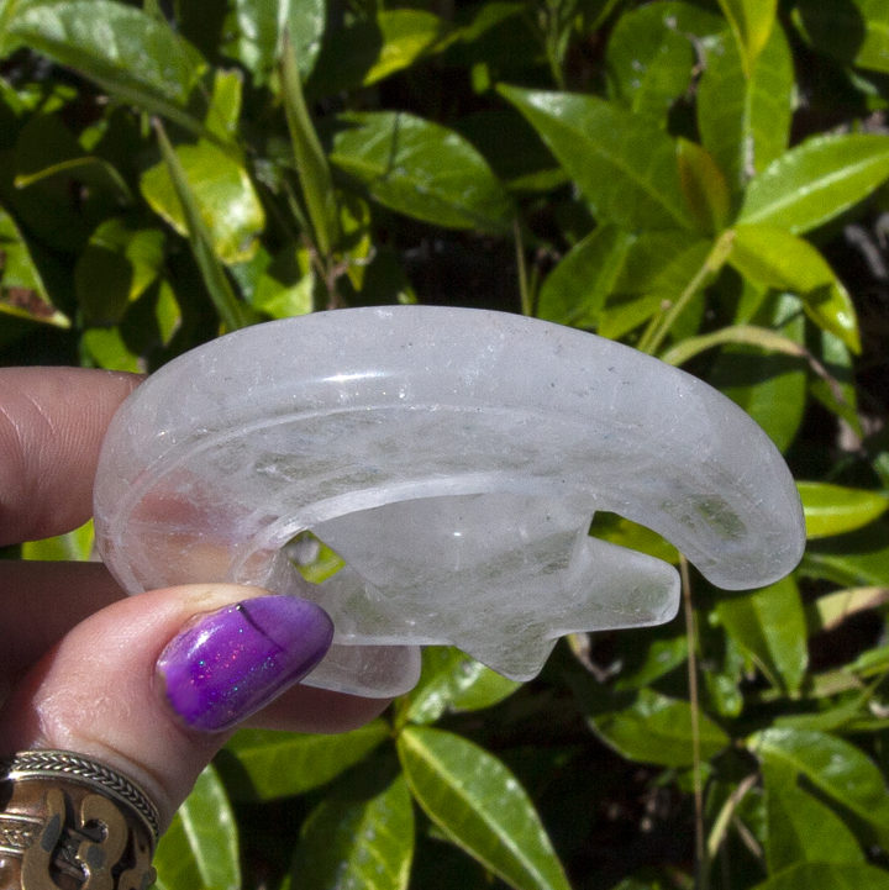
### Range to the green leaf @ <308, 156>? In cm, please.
21.6

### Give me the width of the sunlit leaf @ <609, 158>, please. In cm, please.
1.3

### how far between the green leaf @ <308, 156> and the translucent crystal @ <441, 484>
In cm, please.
7.1

